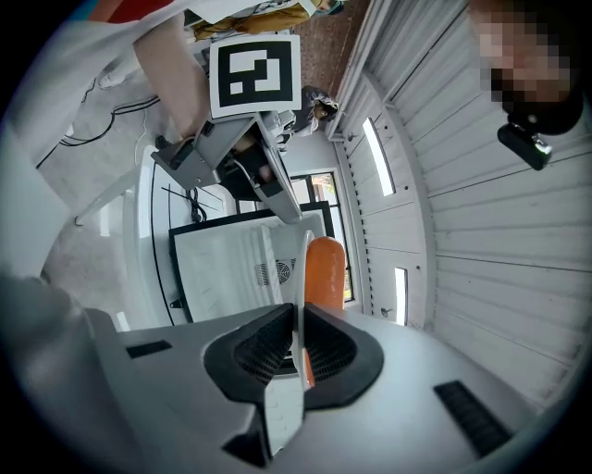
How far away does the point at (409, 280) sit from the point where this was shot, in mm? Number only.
1846
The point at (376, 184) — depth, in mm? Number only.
2370
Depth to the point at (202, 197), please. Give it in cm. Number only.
57.4
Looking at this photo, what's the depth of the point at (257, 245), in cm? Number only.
53.3
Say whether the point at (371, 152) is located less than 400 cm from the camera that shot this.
yes
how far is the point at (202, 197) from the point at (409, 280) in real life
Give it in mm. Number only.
2758
